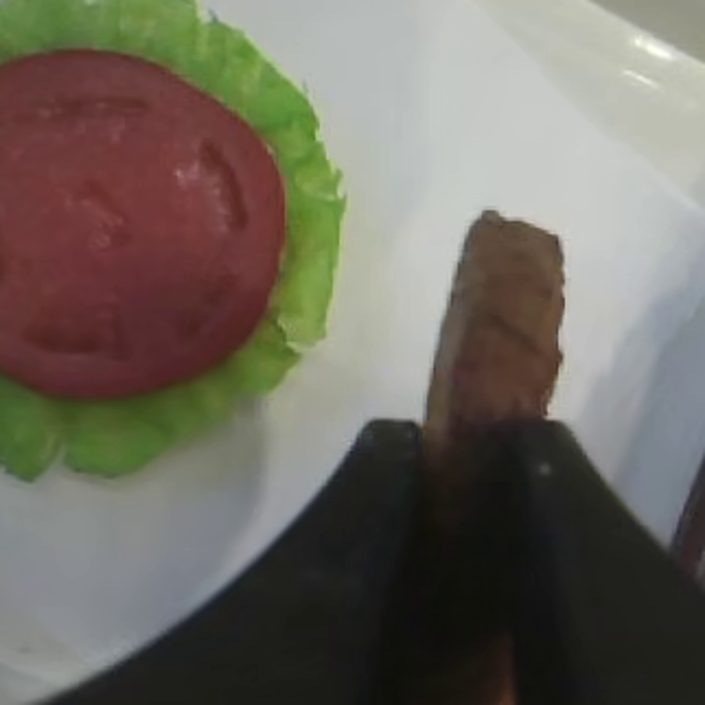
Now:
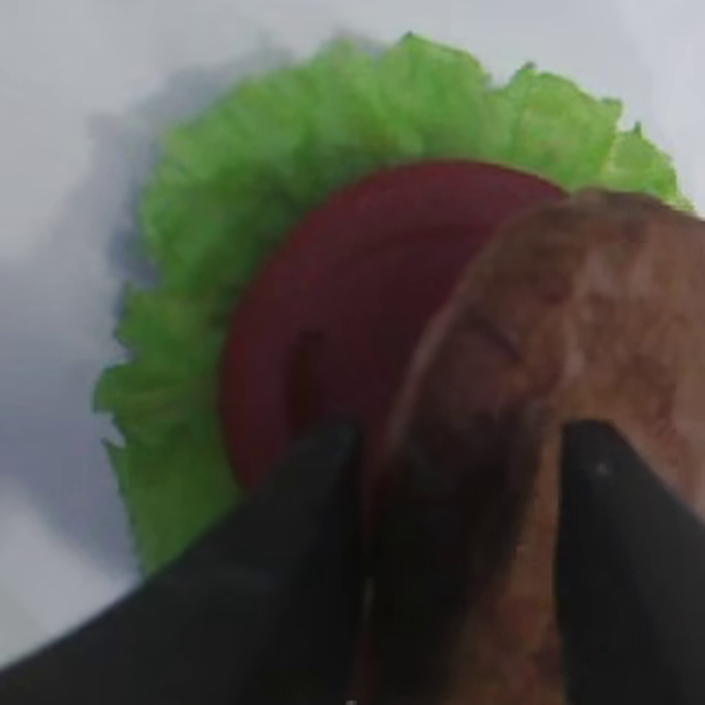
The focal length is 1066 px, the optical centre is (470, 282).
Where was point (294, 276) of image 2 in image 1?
out of view
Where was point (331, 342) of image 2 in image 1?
out of view
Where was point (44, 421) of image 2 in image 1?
out of view
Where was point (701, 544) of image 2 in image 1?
on the gripper
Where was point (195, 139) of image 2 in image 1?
out of view
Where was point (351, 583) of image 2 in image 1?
on the gripper
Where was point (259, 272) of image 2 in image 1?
out of view
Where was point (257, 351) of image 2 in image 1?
out of view
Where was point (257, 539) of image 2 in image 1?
on the gripper
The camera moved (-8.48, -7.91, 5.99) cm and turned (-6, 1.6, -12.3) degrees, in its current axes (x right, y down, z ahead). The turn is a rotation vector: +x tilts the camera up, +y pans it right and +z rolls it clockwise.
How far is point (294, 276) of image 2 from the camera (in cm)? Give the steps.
Same point in image 1: out of view, so can't triangulate
Estimated depth ≈ 17.7 cm
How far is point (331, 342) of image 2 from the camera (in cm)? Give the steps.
Same point in image 1: out of view, so can't triangulate
Estimated depth ≈ 18.0 cm
